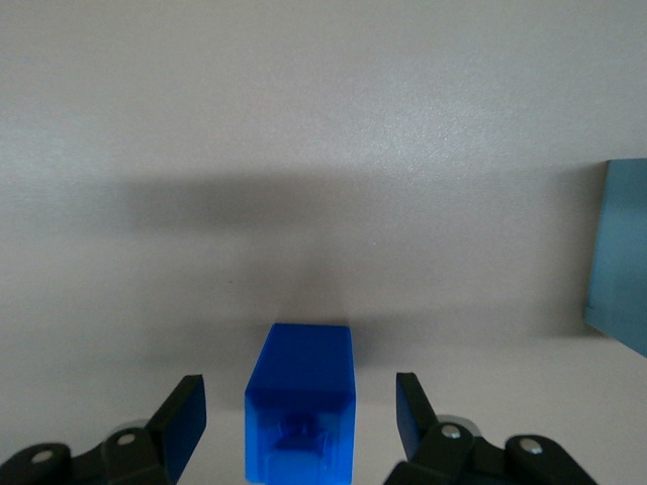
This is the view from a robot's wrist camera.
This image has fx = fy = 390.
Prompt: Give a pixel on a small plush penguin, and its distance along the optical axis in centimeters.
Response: Not found

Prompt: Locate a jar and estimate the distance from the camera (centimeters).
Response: Not in frame

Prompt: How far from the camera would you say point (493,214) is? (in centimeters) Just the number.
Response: 21.2

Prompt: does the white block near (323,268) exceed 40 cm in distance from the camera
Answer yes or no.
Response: No white block in view

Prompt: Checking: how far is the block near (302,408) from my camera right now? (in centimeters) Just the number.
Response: 15.3

